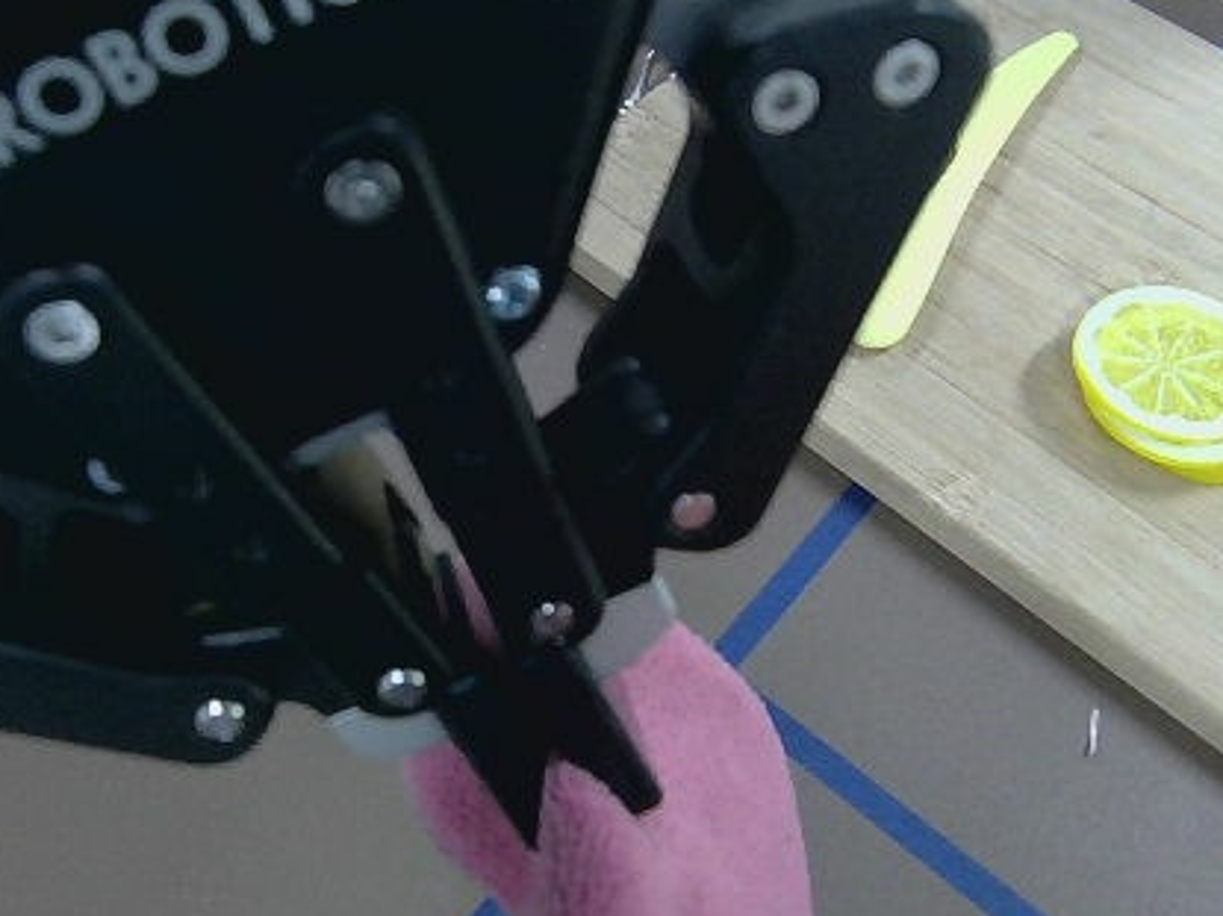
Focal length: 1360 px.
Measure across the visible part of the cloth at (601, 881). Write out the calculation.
Actual size: about 4.4 cm
Edges: (483, 887), (810, 873)
Size in pixels = sqrt((810 - 483)^2 + (887 - 873)^2) = 327 px
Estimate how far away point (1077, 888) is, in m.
0.377
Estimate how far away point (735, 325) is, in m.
0.128
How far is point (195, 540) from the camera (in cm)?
11.8
